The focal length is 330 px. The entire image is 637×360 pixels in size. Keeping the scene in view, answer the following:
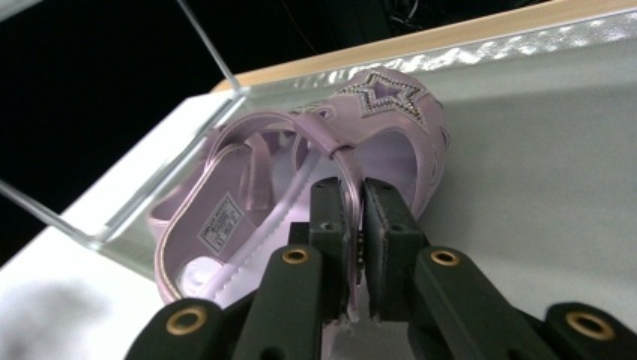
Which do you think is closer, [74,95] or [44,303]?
[44,303]

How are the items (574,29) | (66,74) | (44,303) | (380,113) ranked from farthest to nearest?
(66,74) → (44,303) → (574,29) → (380,113)

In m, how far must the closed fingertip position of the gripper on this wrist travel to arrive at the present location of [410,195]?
0.058

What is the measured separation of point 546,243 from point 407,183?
0.211ft

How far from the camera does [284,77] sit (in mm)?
391

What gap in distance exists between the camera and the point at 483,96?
0.725 feet

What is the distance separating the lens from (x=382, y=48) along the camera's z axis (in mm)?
325

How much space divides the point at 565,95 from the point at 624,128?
3.9 cm

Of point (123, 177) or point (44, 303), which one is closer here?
point (44, 303)

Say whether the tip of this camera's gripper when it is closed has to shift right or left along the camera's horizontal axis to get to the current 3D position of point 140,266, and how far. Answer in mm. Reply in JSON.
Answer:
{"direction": "left", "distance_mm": 149}

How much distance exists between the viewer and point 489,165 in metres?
0.181

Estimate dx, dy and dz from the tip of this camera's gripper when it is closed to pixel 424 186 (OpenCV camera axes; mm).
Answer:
(40, -3, 36)

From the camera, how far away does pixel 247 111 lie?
380 mm

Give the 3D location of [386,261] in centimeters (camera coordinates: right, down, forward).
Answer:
(1.6, 1.9, 7.4)

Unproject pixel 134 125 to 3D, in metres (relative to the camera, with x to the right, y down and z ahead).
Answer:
(-0.529, -0.157, 0.936)

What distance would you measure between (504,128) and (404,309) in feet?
0.529

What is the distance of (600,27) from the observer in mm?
213

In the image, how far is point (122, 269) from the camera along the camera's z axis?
0.281m

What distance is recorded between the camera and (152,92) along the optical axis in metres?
0.954

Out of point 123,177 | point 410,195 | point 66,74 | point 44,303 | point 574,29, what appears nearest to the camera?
point 410,195

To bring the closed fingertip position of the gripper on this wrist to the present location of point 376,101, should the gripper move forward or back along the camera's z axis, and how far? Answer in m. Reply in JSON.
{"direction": "forward", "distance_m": 0.021}

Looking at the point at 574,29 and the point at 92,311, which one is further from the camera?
the point at 92,311

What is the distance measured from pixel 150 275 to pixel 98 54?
2.813ft

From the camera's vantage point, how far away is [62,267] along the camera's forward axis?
33.5 centimetres

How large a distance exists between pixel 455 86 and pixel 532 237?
136mm

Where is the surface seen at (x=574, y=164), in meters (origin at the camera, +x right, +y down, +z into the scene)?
(0.126, -0.008, 0.159)

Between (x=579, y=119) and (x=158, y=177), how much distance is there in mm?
374
